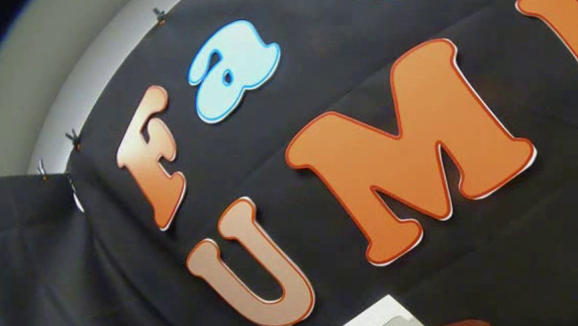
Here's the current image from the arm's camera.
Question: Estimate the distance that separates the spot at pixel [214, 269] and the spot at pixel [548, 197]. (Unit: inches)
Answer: Around 31in.

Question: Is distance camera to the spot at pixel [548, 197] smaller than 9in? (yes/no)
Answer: No.

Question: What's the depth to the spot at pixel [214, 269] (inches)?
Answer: The spot at pixel [214, 269] sits about 31in away.

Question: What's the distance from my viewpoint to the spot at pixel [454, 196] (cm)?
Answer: Roughly 49cm from the viewpoint.

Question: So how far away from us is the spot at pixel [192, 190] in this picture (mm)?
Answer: It's 781mm away.

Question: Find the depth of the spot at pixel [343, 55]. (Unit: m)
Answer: That's 0.59m.

